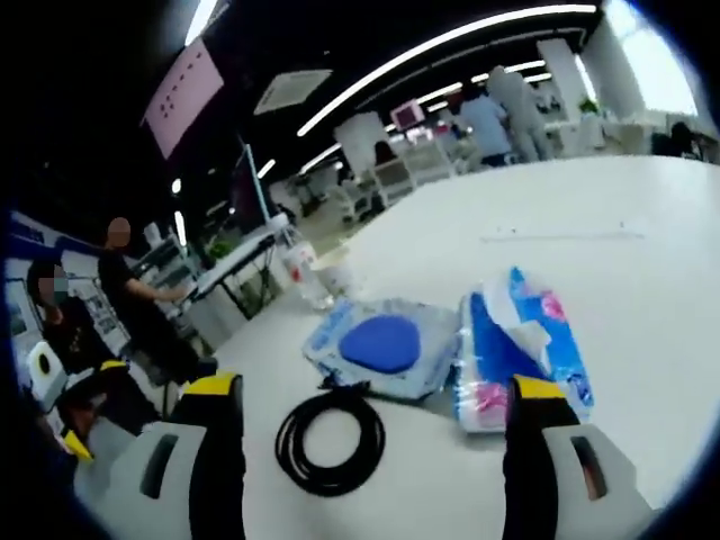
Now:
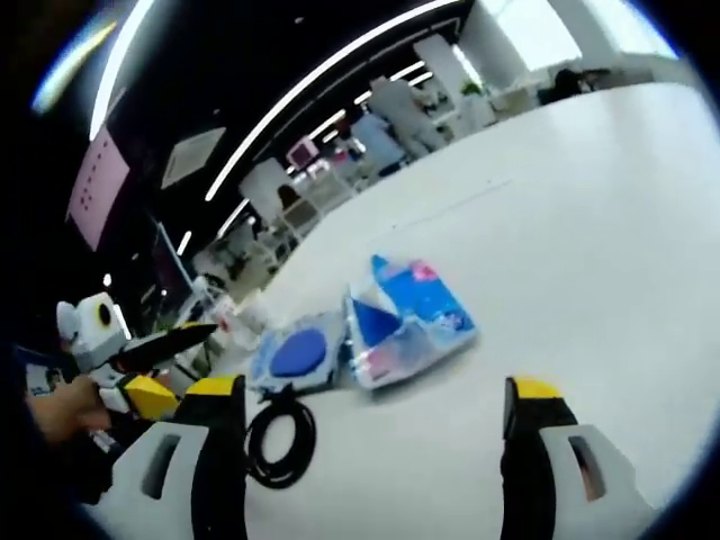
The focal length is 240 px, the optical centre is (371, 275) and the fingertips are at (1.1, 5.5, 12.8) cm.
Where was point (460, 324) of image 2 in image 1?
[583, 393]
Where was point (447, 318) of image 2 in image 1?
[574, 381]
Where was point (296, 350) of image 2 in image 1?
[379, 338]
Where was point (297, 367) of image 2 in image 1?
[378, 361]
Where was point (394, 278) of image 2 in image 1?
[525, 302]
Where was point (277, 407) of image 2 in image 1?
[335, 399]
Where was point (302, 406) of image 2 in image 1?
[371, 411]
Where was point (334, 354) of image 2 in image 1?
[436, 370]
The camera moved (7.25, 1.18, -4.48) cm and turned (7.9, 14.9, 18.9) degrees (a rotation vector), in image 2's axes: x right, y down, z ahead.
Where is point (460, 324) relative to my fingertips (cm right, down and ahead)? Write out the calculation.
In image 1: (583, 393)
Lens distortion: too large to triangulate
Depth by eye ≈ 17.3 cm
Right of the camera ≈ 6.9 cm
Down from the camera ≈ 3.8 cm
Offset = (right, down, depth) − fingertips = (6.9, 3.8, 17.3) − (1.1, 5.5, 12.8) = (5.8, -1.7, 4.5) cm
Would the fingertips close on that exact spot? no
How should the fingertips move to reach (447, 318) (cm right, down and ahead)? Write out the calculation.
In image 1: (574, 381)
Lens distortion: too large to triangulate
Depth by eye ≈ 18.5 cm
Right of the camera ≈ 6.1 cm
Down from the camera ≈ 3.5 cm
Offset = (right, down, depth) − fingertips = (6.1, 3.5, 18.5) − (1.1, 5.5, 12.8) = (5.0, -2.0, 5.7) cm
Would the fingertips close on that exact spot? no
